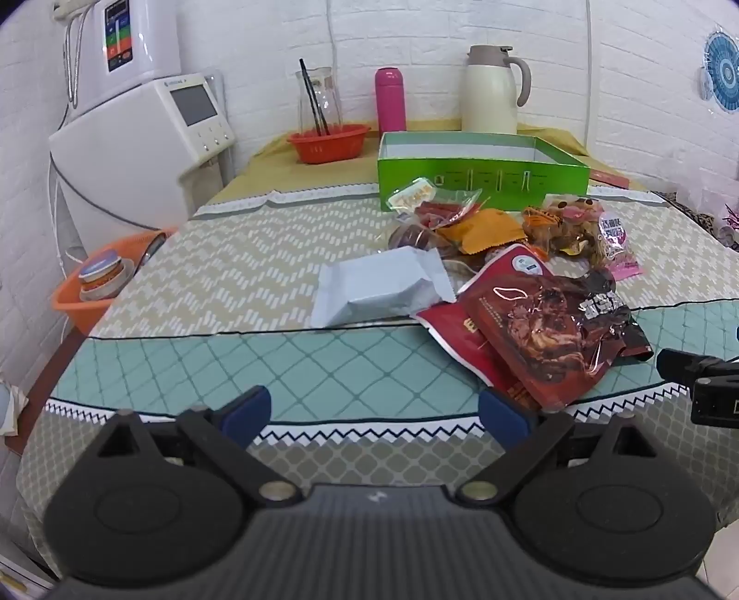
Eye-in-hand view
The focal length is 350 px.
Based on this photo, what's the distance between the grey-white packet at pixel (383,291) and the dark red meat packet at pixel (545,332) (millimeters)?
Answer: 113 mm
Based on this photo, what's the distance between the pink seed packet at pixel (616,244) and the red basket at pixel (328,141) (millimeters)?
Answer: 544 mm
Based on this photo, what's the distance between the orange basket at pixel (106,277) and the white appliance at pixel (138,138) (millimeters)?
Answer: 294 mm
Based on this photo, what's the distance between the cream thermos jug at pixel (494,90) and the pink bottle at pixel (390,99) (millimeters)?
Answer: 226 mm
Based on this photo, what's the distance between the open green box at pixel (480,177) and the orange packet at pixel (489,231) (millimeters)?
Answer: 140 mm
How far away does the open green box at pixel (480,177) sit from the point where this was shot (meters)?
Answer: 0.381 m
